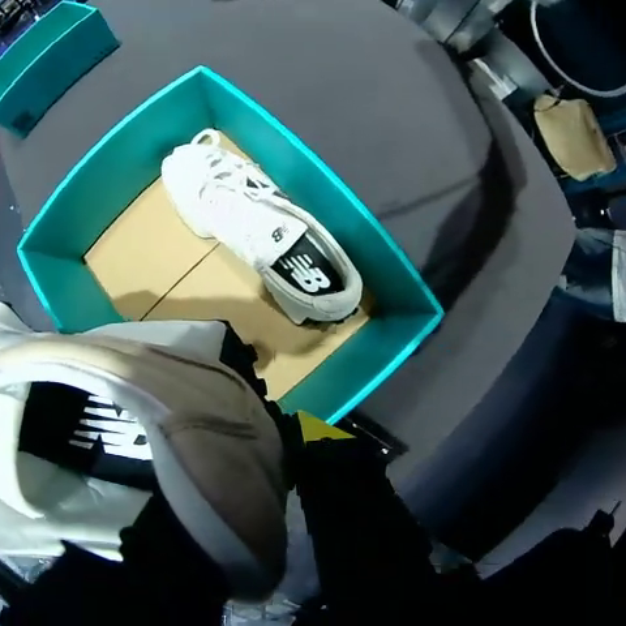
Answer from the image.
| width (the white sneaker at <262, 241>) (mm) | 74 |
